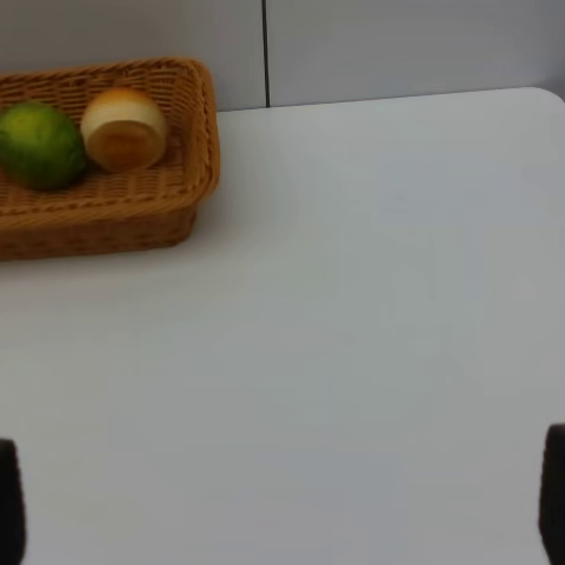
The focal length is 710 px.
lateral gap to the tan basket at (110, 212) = left 10.3 cm
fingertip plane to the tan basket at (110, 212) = 37.0 cm
